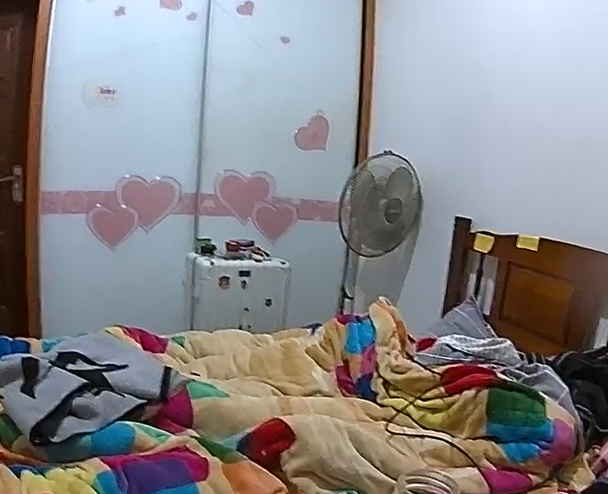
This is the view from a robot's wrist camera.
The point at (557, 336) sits 1.5 metres from the camera.
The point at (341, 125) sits 2.6 metres from the camera.
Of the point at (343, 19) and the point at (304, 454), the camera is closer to the point at (304, 454).
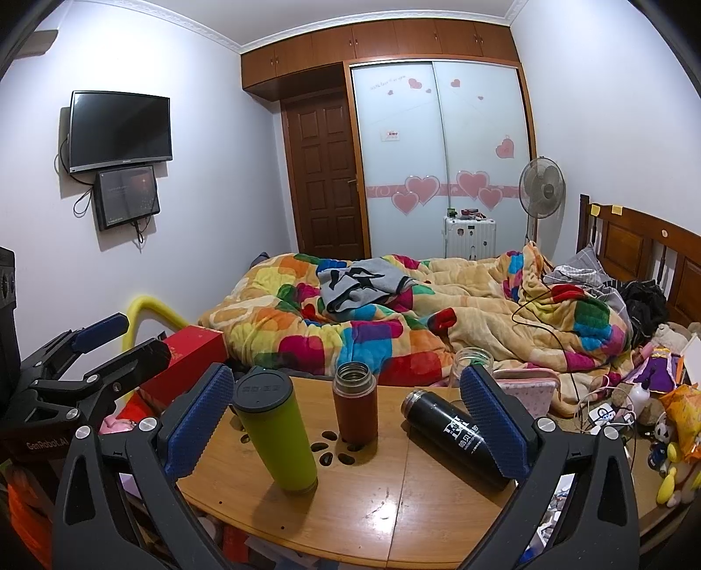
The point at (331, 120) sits 2.5 metres from the camera.
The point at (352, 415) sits 0.3 metres from the camera.
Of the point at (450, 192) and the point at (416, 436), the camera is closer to the point at (416, 436).
